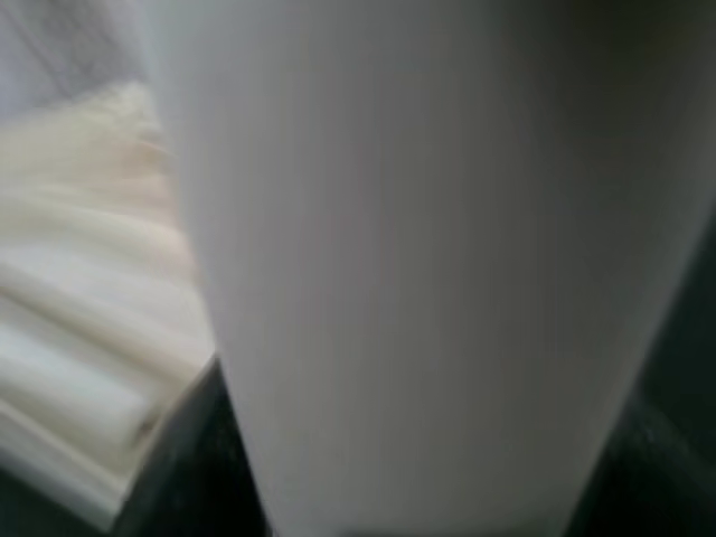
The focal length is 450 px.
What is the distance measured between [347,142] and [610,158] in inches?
1.05

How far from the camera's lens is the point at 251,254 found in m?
0.054

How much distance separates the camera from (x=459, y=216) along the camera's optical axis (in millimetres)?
50

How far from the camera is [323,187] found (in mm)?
50

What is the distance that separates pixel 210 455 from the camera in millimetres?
62

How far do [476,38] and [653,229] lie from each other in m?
0.030

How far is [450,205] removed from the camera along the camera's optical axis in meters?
0.049

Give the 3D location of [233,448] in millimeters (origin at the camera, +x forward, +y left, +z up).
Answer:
(64, 18, -26)

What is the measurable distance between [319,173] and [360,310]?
0.057ft

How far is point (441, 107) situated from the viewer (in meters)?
0.045

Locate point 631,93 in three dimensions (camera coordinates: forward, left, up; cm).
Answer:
(4.2, -2.5, 1.6)

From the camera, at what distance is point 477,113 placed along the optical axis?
4.5 cm

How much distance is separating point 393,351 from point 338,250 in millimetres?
15

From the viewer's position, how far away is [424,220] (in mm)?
50

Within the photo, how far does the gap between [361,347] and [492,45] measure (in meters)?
0.037

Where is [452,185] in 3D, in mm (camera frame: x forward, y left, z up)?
(48, -10, 8)

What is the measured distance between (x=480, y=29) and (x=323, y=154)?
0.062ft

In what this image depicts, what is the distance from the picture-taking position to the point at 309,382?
2.41 inches
